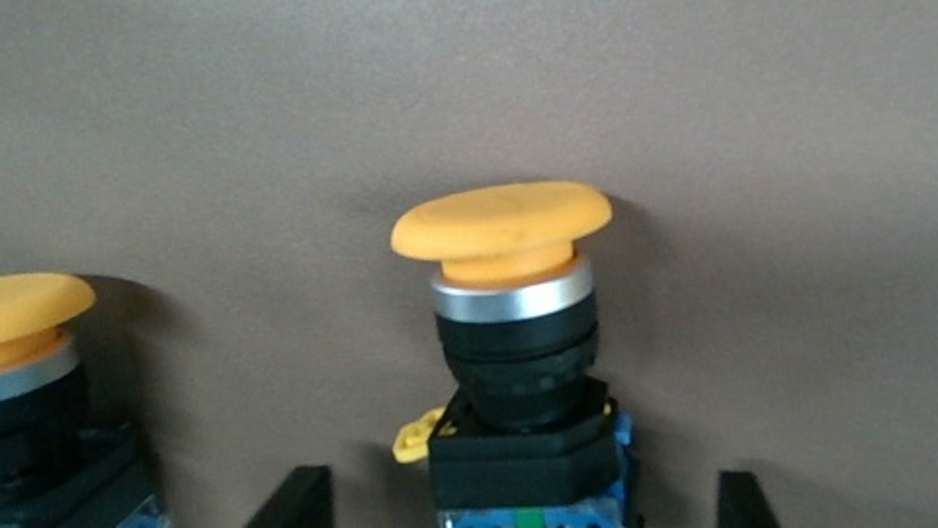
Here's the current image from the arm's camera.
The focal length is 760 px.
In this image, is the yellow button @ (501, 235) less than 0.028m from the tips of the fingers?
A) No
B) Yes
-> A) No
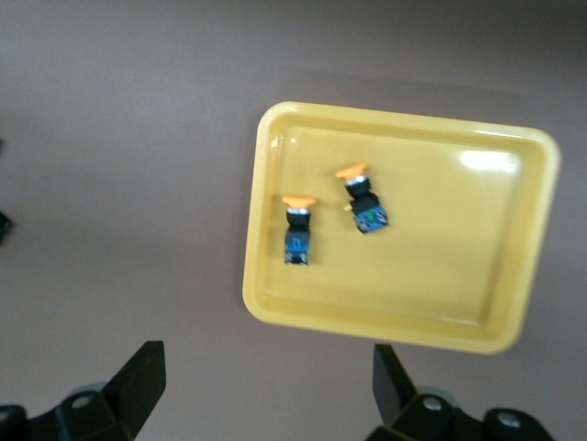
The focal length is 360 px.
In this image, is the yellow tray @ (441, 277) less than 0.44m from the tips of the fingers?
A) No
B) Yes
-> B) Yes
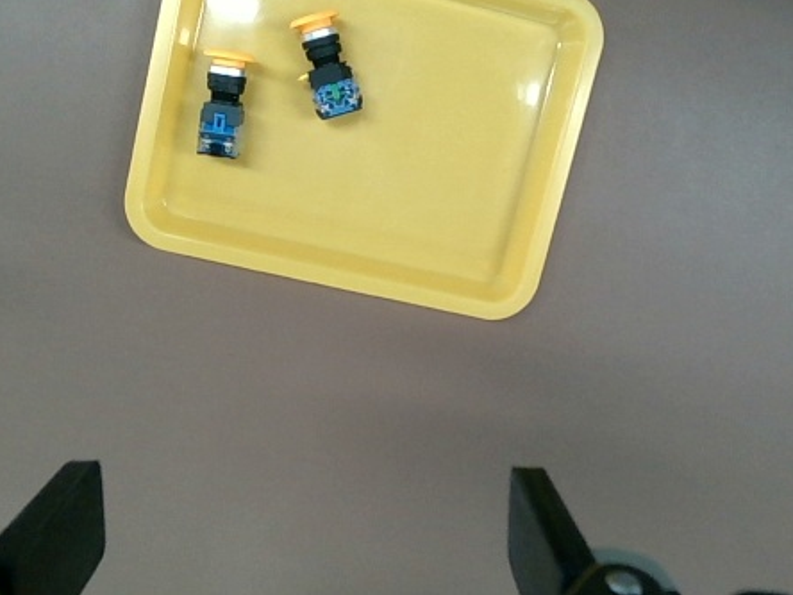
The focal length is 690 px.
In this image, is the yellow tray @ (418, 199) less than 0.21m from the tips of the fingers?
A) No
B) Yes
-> A) No
